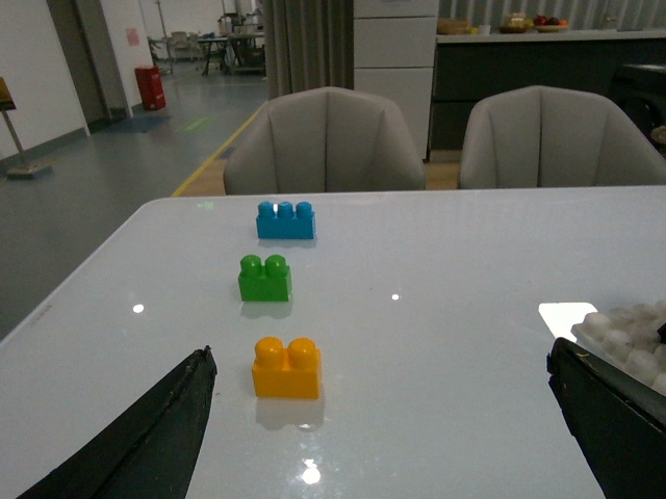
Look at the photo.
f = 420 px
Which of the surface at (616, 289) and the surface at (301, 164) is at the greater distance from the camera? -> The surface at (301, 164)
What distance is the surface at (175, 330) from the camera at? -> 51.3cm
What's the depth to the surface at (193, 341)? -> 49.3cm
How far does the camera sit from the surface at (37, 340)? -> 50.9cm
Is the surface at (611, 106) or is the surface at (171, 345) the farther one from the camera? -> The surface at (611, 106)
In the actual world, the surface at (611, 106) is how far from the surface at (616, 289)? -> 65.3cm
